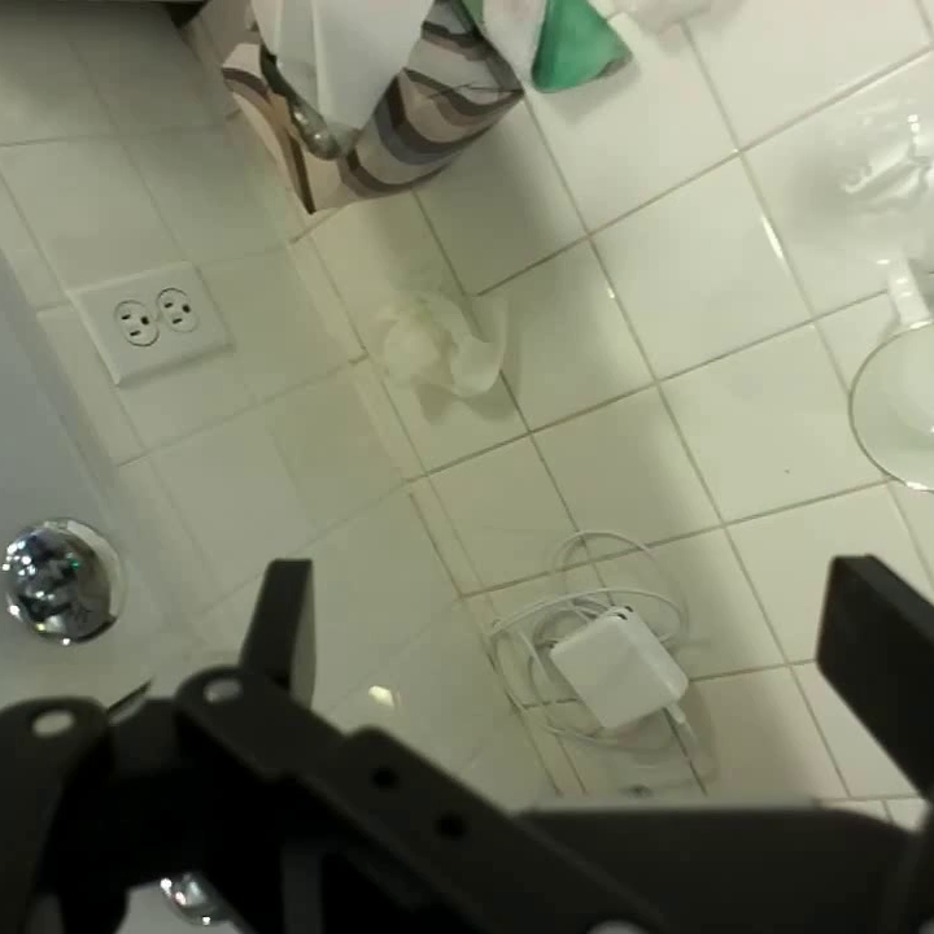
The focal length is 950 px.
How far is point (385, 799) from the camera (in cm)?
8.9
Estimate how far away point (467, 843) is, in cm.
8.3
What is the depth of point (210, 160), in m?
0.750
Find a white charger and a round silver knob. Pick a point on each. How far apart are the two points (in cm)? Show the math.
White charger: at (623, 672), depth ≈ 72.2 cm
Round silver knob: at (62, 568), depth ≈ 23.0 cm
Offset across the image ≈ 28.4 cm
Depth offset = 72.2 - 23.0 = 49.2 cm
Distance = √(offset across the image² + depth offset²) = √(28.4² + 49.2²) = 56.8 cm
